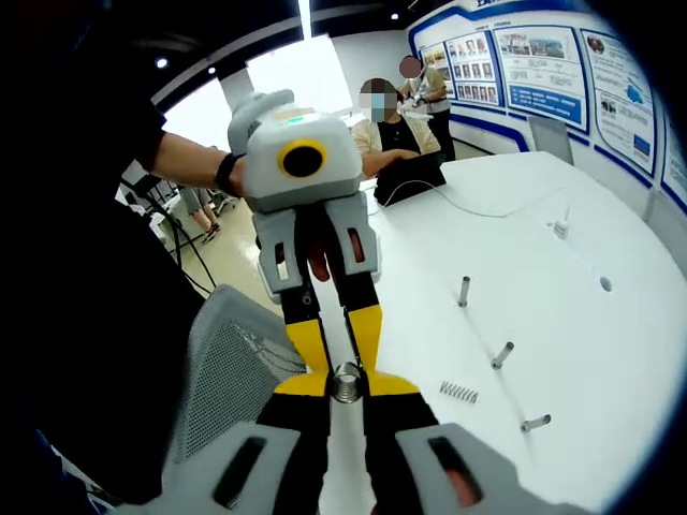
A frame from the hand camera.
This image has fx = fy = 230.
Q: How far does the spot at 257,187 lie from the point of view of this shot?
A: The camera is 125 millimetres from the spot at 257,187.
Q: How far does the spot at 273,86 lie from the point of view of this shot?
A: The camera is 3061 millimetres from the spot at 273,86.
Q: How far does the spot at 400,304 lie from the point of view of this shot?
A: The camera is 360 millimetres from the spot at 400,304.
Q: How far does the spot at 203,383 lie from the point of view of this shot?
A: The camera is 207 millimetres from the spot at 203,383.
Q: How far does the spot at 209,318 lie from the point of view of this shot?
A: The camera is 251 millimetres from the spot at 209,318.
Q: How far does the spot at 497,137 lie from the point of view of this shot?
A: The camera is 2137 millimetres from the spot at 497,137.
